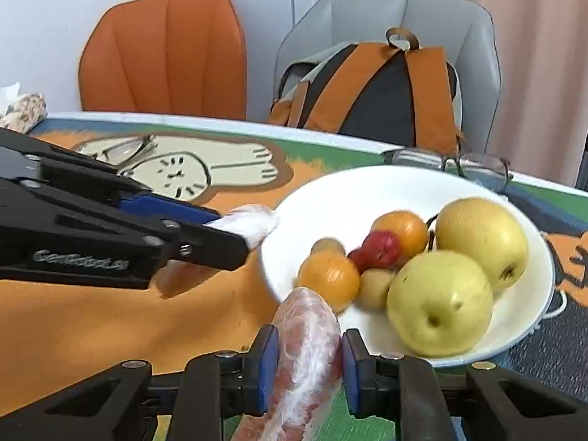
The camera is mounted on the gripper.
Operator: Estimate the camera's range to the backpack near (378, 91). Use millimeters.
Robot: Around 695 mm.
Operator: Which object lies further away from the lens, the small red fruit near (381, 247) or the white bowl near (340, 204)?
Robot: The white bowl is the more distant one.
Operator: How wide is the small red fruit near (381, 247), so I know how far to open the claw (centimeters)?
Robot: It's about 2.5 cm across.
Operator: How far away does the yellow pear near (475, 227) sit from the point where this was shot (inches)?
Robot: 10.0 in, roughly.
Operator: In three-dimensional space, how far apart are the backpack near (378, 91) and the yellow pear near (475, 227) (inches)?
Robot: It comes to 19.7 in.
